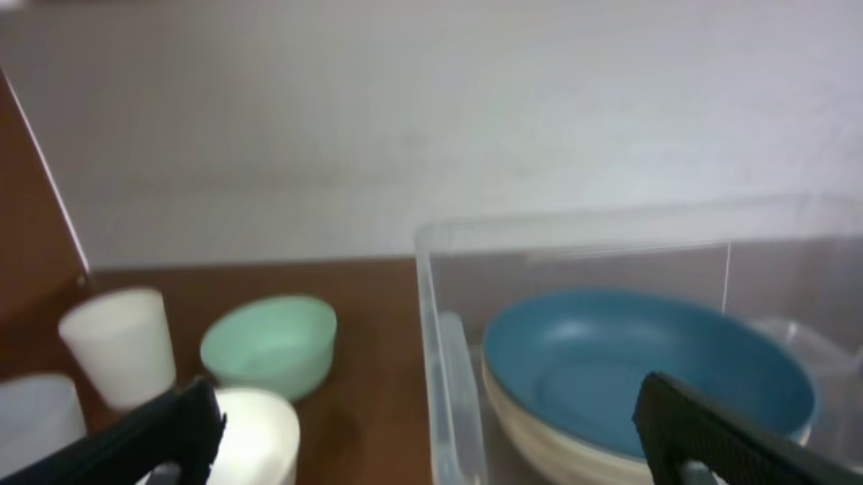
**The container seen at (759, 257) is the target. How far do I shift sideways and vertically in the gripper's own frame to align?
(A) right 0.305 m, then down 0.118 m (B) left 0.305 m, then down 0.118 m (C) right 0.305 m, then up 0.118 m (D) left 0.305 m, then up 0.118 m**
A

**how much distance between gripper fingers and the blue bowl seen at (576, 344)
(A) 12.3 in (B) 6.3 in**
A

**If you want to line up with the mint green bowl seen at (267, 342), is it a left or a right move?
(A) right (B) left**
B

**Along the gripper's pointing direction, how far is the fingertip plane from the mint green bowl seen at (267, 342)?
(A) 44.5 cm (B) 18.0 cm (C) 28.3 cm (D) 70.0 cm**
C

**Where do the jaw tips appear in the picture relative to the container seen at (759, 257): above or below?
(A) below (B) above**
A

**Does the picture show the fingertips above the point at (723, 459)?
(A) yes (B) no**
A

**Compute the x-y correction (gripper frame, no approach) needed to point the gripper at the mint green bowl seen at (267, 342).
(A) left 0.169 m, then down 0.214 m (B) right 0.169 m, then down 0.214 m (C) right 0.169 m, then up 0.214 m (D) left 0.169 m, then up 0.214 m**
A

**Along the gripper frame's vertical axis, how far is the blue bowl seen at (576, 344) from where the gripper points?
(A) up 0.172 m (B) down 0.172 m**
B

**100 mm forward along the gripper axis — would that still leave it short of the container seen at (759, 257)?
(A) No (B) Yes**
B

